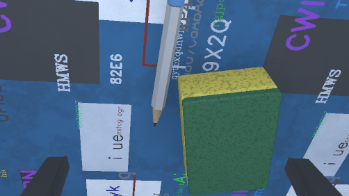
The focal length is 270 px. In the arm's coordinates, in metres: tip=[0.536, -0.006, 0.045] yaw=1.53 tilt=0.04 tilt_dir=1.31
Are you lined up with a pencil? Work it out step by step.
Pencil: pixel (167, 48)
Going straight down, the gripper lands at: (164, 64)
Gap right in the picture: about 0.002 m
Gap up in the picture: about 0.012 m
Picture right, in the arm's axes = (cos(yaw), sin(yaw)) = (cos(1.53), sin(1.53)) = (0.041, 0.999)
Picture up, in the arm's axes = (-sin(yaw), cos(yaw)) = (-0.999, 0.041)
Move = gap right * picture right + gap up * picture up = 0.002 * (0.041, 0.999) + 0.012 * (-0.999, 0.041) = (-0.012, 0.002) m
New position = tip + move = (0.536, -0.006) + (-0.012, 0.002) = (0.524, -0.004) m
Distance to move = sqrt((-0.012)^2 + 0.002^2) = 0.012 m
Lined up (within 0.02 m)? 0.012 < 0.02, so yes
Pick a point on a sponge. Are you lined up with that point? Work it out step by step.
Sponge: pixel (228, 129)
Going straight down, the gripper lands at: (164, 64)
Gap right in the picture: about 0.043 m
Gap up in the picture: about -0.037 m
Picture right, in the arm's axes = (cos(yaw), sin(yaw)) = (cos(1.53), sin(1.53)) = (0.041, 0.999)
Picture up, in the arm's axes = (-sin(yaw), cos(yaw)) = (-0.999, 0.041)
Move = gap right * picture right + gap up * picture up = 0.043 * (0.041, 0.999) + (-0.037) * (-0.999, 0.041) = (0.039, 0.041) m
New position = tip + move = (0.536, -0.006) + (0.039, 0.041) = (0.575, 0.035) m
Distance to move = sqrt(0.039^2 + 0.041^2) = 0.057 m
Lined up (within 0.02 m)? 0.057 >= 0.02, so no
